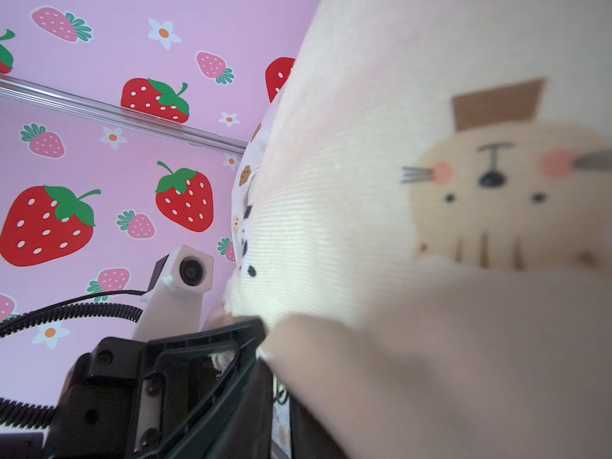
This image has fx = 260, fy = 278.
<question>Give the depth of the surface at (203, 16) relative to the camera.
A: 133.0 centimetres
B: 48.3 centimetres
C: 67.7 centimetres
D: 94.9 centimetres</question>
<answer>B</answer>
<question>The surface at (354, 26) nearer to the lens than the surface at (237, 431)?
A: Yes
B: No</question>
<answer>B</answer>
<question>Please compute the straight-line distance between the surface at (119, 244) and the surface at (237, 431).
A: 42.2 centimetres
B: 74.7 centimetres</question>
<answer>B</answer>
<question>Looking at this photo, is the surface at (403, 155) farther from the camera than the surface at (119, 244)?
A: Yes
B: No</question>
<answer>B</answer>
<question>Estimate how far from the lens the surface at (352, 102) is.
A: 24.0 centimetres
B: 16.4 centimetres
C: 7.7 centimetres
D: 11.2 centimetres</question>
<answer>C</answer>
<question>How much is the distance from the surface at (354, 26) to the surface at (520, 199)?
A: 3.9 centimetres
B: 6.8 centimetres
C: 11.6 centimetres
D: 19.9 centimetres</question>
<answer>B</answer>
